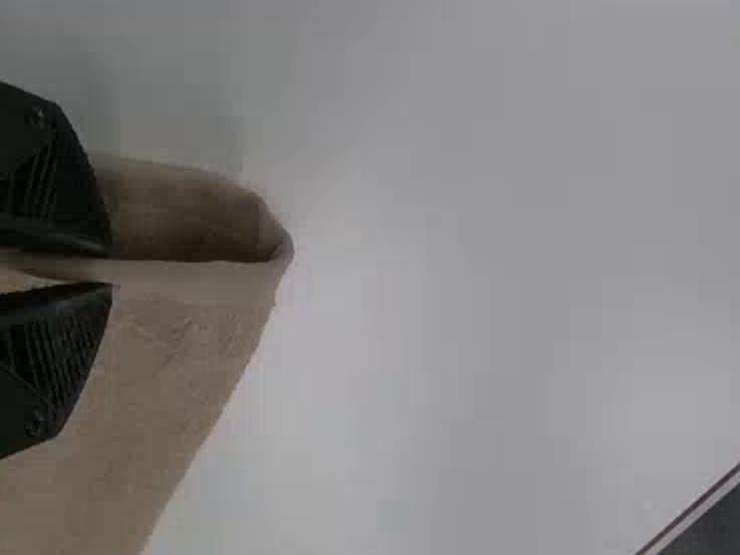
1. I want to know how far point (153, 217) is from the camera. Measure in millimeters.
approximately 251 millimetres
2. Say the depth of point (392, 311). Measure in millimeters.
approximately 314 millimetres
3. Measure how far point (392, 311) and point (187, 153) are from each other. Measure in millimeters.
approximately 113 millimetres
